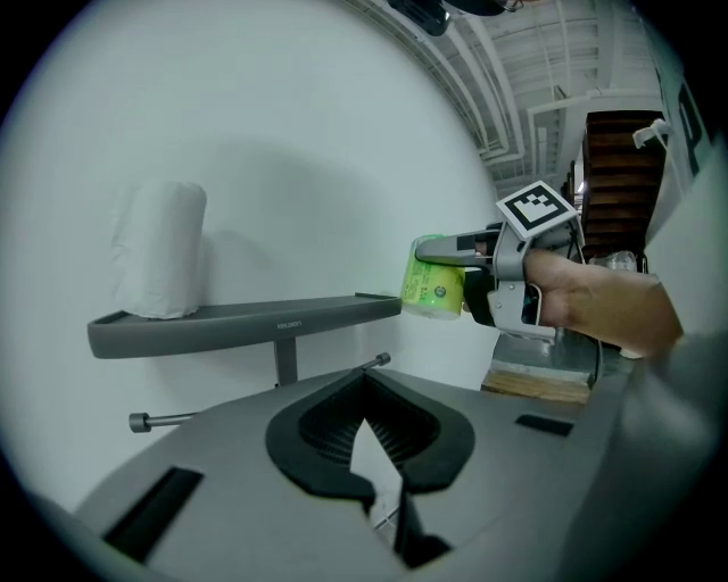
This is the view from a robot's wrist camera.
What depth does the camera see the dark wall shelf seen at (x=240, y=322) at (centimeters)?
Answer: 10
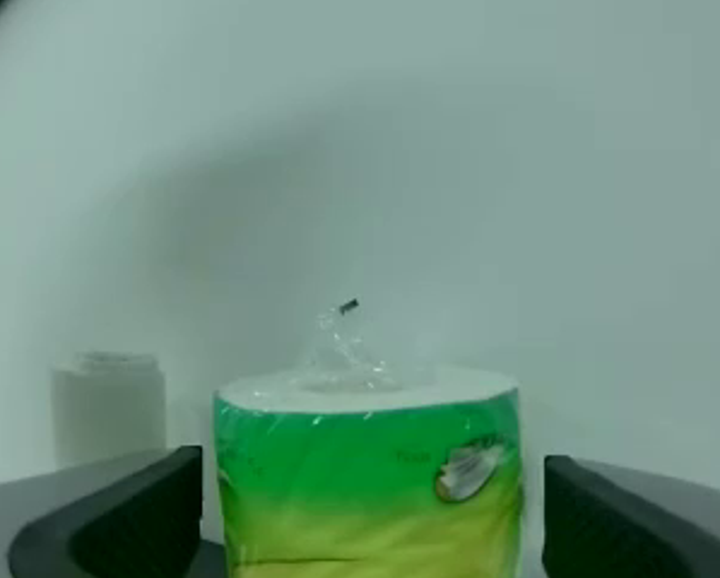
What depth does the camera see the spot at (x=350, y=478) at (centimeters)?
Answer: 7
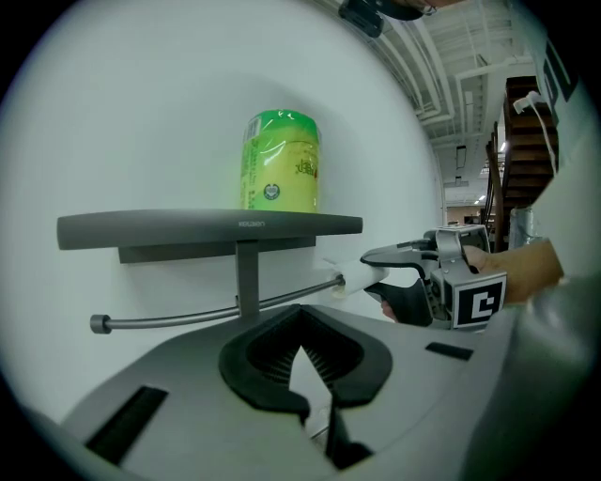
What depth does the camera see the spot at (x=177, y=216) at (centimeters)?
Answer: 7
